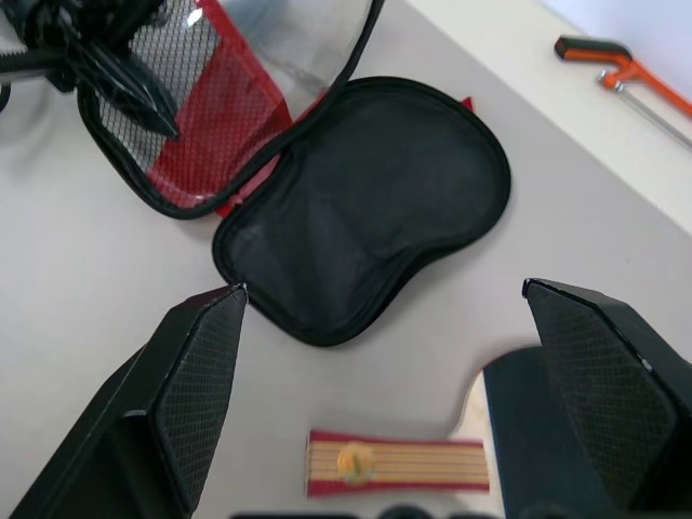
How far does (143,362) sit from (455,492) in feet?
0.678

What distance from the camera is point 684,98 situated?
1.513ft

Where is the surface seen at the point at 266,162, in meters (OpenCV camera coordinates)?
(-0.053, -0.069, 0.307)

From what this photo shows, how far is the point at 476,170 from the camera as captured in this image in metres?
0.361

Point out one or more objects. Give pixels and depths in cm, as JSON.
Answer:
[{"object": "hacksaw", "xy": [595, 51], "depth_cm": 47.5}]

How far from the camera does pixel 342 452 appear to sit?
211 mm

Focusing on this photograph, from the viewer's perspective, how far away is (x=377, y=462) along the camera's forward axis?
0.701ft

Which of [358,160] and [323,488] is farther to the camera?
[358,160]

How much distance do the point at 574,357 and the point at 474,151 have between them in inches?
12.41

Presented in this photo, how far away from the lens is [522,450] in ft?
0.795

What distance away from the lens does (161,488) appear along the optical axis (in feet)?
0.216

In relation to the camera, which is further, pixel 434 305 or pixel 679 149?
pixel 679 149

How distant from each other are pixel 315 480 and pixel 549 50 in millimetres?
524

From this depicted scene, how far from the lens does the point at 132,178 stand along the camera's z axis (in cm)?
27.1

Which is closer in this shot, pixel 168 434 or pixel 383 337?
pixel 168 434

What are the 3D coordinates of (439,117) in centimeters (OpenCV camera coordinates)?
(8.9, -12.7, 38.0)

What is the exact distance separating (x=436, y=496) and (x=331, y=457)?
70mm

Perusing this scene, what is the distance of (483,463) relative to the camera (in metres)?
0.231
